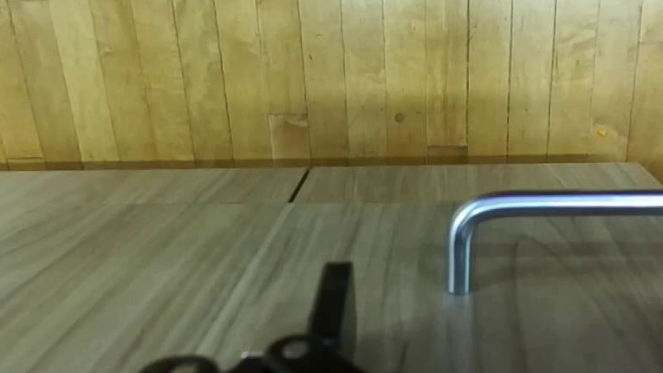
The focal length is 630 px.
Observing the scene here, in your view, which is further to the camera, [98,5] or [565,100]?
[98,5]

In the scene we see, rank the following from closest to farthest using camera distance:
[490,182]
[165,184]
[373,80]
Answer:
[490,182] → [165,184] → [373,80]

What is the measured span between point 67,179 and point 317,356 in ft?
2.755

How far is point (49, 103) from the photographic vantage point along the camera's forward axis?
0.980 meters

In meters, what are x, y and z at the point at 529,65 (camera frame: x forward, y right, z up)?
(0.860, 0.276, 0.168)

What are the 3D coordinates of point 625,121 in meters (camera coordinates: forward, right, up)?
(0.864, 0.418, 0.093)

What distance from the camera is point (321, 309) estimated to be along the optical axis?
0.132 metres

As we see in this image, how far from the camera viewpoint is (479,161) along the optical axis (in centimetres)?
91.3

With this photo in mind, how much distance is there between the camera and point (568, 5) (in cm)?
83.0

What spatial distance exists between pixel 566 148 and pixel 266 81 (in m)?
0.441

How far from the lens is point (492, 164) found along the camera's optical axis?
90.7 centimetres

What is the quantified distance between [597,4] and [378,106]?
1.073ft

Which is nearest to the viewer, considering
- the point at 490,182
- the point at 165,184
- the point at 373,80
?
the point at 490,182

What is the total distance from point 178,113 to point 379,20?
1.055 feet

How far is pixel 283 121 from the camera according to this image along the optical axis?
936 mm

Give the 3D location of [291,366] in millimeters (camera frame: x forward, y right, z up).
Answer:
(107, -7, -30)

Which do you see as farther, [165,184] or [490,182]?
[165,184]

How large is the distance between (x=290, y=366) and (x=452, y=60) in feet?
2.665

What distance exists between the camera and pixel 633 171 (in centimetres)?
77.0

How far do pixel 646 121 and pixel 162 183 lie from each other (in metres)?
0.667

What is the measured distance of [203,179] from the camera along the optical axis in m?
0.847

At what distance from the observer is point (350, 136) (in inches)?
36.53

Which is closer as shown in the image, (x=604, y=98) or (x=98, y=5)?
(x=604, y=98)
